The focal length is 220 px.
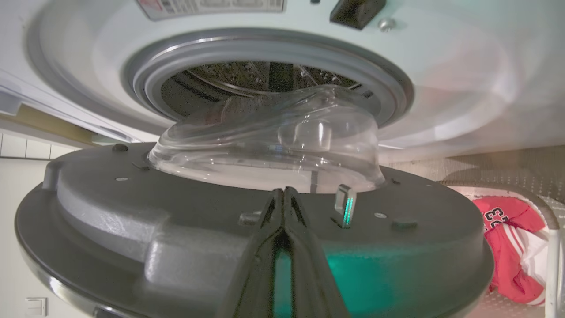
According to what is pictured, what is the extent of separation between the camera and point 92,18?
5.27 inches

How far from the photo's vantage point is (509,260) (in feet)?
1.067

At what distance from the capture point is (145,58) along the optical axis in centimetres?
17.9

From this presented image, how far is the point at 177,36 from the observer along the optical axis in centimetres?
15.2

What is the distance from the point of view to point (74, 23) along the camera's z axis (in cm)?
13.7

